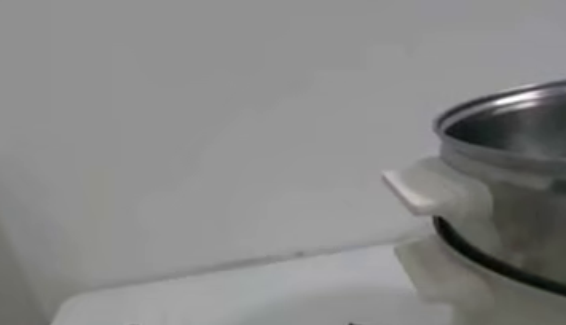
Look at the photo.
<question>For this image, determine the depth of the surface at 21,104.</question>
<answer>Looks like 0.653 m.</answer>
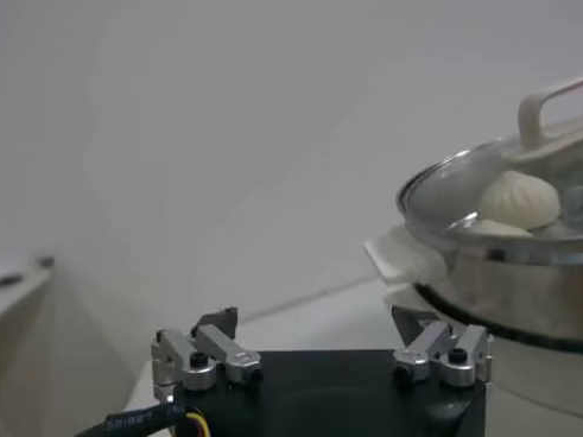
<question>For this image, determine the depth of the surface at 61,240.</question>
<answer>Looks like 0.645 m.</answer>
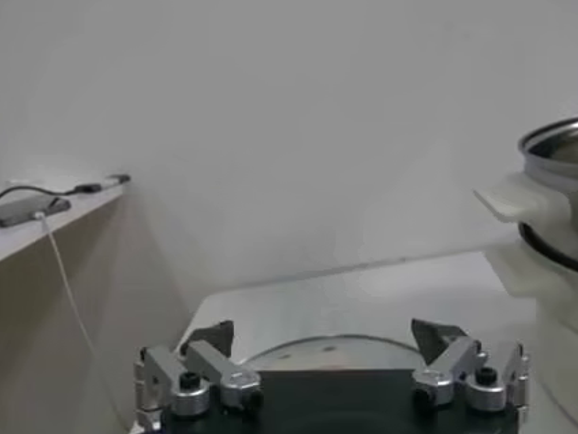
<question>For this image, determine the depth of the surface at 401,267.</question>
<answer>Looks like 0.704 m.</answer>
